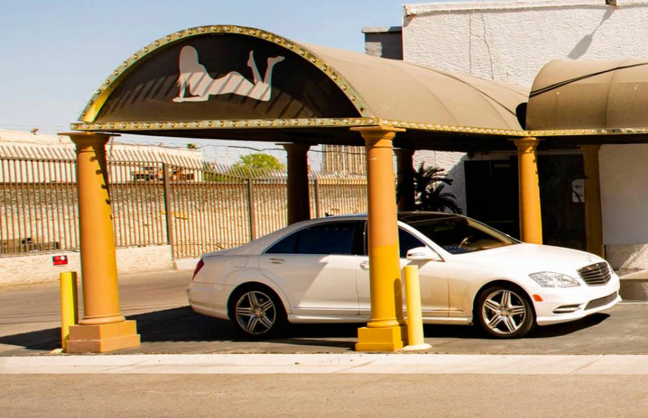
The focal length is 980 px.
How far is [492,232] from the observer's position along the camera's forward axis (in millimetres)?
13289

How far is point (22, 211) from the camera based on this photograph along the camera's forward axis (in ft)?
74.1

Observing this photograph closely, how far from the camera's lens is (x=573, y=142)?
16344mm

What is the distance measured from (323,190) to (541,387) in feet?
74.3

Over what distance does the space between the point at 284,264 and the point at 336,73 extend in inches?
109

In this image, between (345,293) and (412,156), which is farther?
(412,156)

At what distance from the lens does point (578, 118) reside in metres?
14.3

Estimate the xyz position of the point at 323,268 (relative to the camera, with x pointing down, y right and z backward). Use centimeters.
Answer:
(75, -1, -1234)

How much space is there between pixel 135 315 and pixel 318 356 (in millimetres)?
6103

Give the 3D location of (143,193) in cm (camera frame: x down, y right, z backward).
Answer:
(-40, -468, -2531)

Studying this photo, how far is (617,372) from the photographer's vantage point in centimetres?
906

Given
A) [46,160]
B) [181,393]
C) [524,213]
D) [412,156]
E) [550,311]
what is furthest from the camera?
[46,160]

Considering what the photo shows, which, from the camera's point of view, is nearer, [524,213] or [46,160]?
[524,213]

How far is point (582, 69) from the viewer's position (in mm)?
15156

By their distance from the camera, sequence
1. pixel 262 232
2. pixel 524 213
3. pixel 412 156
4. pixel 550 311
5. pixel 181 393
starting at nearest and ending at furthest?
pixel 181 393
pixel 550 311
pixel 524 213
pixel 412 156
pixel 262 232

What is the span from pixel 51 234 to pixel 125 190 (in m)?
2.25

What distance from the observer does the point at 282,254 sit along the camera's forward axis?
12.7 metres

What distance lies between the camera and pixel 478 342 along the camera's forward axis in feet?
37.0

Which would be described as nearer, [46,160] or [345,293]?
[345,293]

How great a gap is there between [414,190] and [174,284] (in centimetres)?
626

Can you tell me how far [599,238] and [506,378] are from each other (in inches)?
341

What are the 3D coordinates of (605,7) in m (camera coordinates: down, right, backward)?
(-3.98, 5.57, -19.36)

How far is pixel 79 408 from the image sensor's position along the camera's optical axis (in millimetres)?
8789
